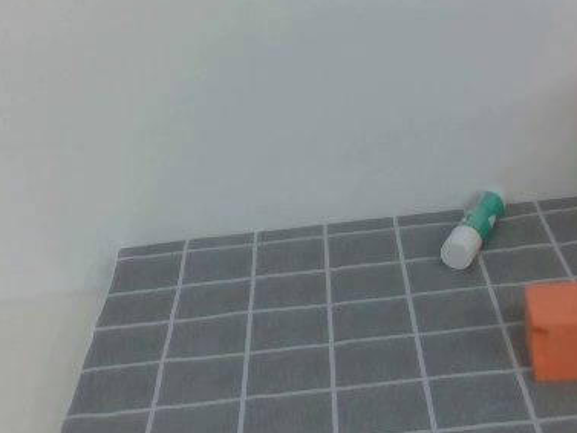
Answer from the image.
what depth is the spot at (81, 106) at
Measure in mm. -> about 626mm
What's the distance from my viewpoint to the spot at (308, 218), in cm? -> about 66.2cm
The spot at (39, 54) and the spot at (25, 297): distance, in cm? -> about 18.8cm
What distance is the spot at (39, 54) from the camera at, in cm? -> about 61.0cm
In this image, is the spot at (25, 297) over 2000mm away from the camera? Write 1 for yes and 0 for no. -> 0
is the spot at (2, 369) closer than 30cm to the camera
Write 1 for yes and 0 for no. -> 0
